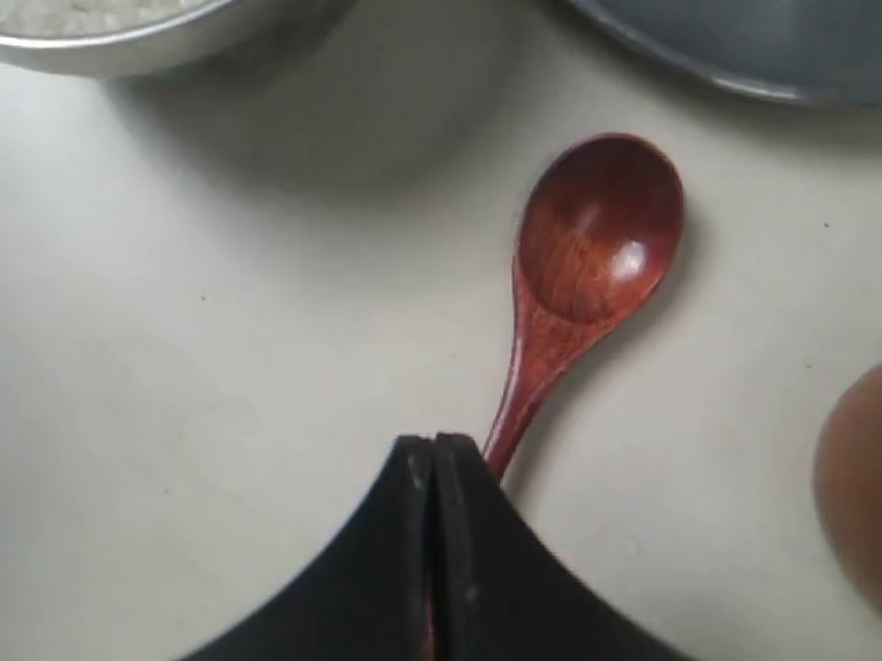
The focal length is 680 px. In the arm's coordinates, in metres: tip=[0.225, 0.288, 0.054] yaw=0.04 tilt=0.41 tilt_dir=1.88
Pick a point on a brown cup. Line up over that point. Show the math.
Brown cup: at (855, 482)
Where the gripper would land: (459, 430)
Offset right in the picture ≈ 0.084 m
Offset up in the picture ≈ -0.002 m
Picture right, in the arm's axes = (cos(yaw), sin(yaw)) = (cos(0.04), sin(0.04)) = (0.999, 0.040)
Picture up, in the arm's axes = (-sin(yaw), cos(yaw)) = (-0.040, 0.999)
Move = offset right × picture right + offset up × picture up = 0.084 × (0.999, 0.040) + (-0.002) × (-0.040, 0.999) = (0.084, 0.001) m
Target = tip + move = (0.225, 0.288) + (0.084, 0.001) = (0.309, 0.289) m
Length of the move = √(0.084² + 0.001²) = 0.084 m
Lined up to begin with (within 0.02 m)? 0.084 ≥ 0.02, so no
